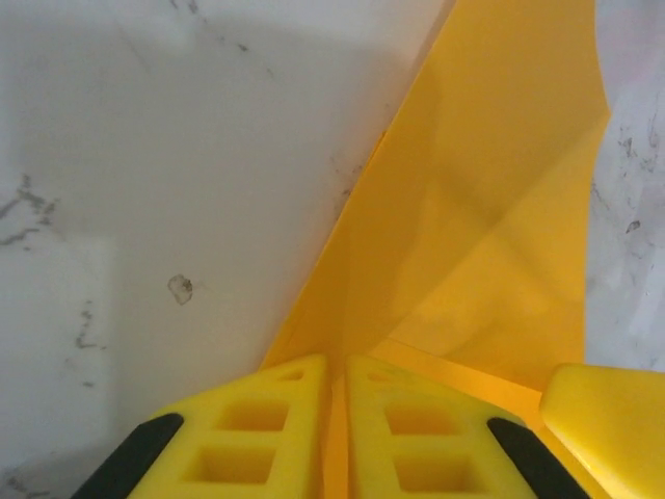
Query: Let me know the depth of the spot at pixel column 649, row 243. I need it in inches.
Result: 8.0
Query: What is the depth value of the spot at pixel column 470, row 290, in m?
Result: 0.119
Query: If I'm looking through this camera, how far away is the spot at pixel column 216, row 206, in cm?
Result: 7.0
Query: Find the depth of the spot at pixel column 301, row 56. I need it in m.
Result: 0.073
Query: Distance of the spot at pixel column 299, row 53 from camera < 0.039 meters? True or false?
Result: false
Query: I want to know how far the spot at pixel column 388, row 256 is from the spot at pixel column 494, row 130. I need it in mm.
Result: 48
